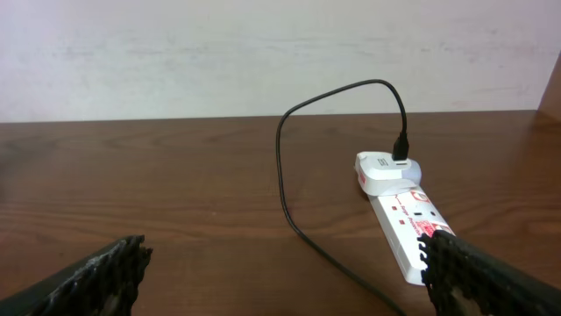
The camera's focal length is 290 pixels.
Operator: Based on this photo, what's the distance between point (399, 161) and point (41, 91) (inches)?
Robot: Looks like 27.8 inches.
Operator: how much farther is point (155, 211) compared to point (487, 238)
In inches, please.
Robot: Roughly 2.4 inches.
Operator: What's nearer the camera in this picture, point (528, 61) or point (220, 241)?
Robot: Point (220, 241) is closest.
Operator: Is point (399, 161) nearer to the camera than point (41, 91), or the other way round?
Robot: Point (399, 161), I think.
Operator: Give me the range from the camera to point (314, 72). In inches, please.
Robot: I'd estimate 22.5 inches.
